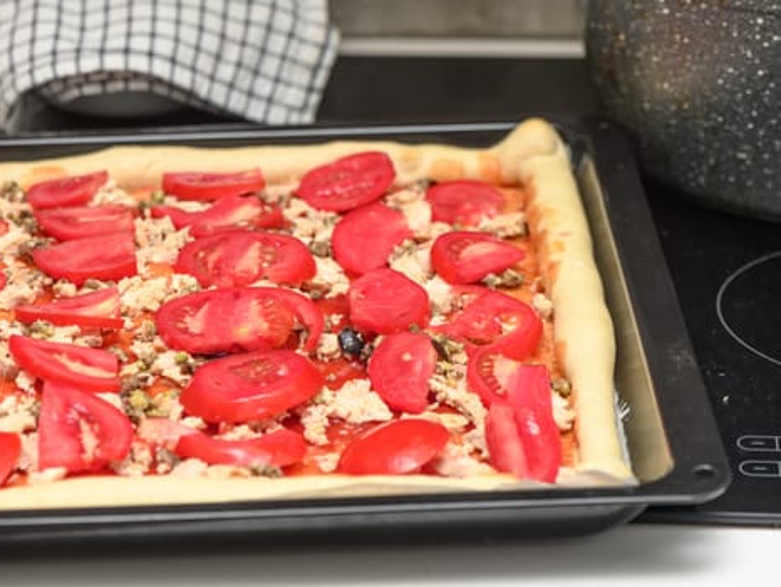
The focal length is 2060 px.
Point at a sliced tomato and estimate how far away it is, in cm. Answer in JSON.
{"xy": [237, 319], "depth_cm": 90.0}
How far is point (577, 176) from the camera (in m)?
1.02
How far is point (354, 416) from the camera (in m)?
0.86
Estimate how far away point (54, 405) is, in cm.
85.5
